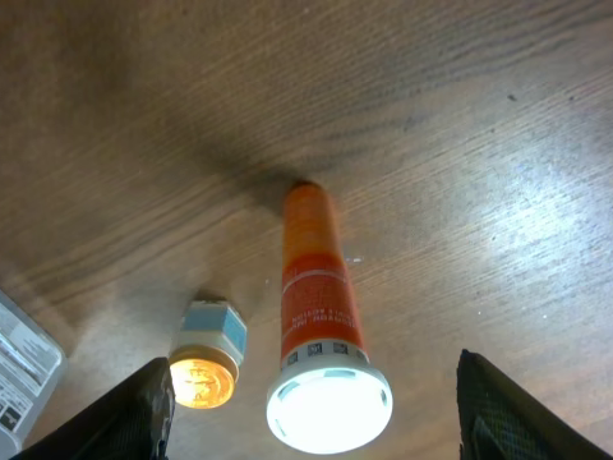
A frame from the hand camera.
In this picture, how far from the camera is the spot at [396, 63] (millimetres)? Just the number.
200
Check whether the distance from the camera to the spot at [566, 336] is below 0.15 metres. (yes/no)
no
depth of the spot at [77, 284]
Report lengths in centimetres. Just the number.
25.0
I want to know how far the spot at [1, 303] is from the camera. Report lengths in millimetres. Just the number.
238
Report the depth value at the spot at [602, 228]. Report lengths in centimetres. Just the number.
24.7
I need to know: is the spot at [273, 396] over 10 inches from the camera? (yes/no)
no
